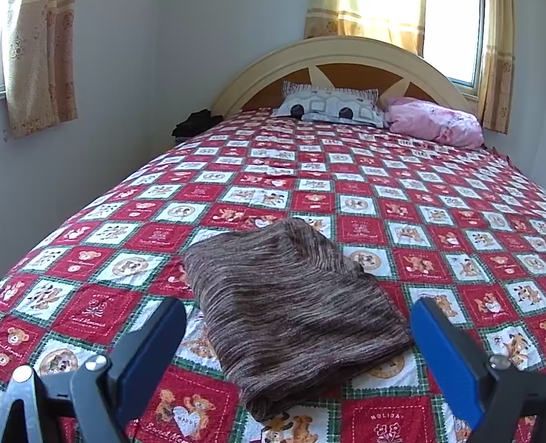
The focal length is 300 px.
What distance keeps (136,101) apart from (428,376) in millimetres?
2047

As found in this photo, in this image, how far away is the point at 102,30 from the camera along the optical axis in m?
1.19

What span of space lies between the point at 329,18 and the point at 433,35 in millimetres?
751

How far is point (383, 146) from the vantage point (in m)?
1.15

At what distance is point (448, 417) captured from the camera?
0.20 meters

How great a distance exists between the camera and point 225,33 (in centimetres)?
171.7

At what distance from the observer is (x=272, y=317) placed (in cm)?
30.2

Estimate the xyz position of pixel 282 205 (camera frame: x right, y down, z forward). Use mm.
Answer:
(19, -34, 616)

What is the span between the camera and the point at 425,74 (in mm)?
1583

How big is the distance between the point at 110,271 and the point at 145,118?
1794 millimetres

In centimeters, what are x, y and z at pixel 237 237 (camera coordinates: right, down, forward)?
(-5.0, 2.2, 42.2)

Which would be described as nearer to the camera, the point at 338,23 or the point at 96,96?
the point at 96,96

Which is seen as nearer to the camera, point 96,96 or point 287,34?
point 96,96

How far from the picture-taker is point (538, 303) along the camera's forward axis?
317mm

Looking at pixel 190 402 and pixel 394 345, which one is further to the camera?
pixel 394 345

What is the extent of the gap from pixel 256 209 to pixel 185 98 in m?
1.71

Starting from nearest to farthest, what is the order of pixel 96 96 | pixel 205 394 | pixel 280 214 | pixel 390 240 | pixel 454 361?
pixel 454 361, pixel 205 394, pixel 390 240, pixel 280 214, pixel 96 96

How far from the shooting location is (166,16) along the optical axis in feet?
5.50

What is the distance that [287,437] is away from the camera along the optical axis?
20.7cm

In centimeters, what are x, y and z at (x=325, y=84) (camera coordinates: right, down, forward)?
(32.2, -87.8, 174.6)

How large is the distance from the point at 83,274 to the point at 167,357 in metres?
0.37

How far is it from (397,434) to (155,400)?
22.4cm

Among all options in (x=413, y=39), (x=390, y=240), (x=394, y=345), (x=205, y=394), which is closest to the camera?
(x=205, y=394)
